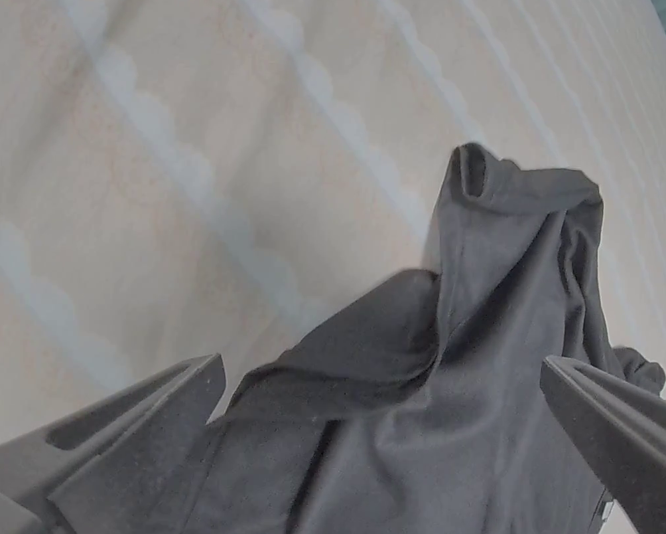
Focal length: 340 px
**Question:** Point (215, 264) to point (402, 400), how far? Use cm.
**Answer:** around 10.0 cm

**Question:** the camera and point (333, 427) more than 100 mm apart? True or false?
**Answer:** true

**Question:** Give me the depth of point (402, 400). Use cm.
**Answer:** around 15.4 cm

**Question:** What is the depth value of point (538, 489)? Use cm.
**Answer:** around 23.2 cm

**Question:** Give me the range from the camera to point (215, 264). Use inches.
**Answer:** around 5.5 in

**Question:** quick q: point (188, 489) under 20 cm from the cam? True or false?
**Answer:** true

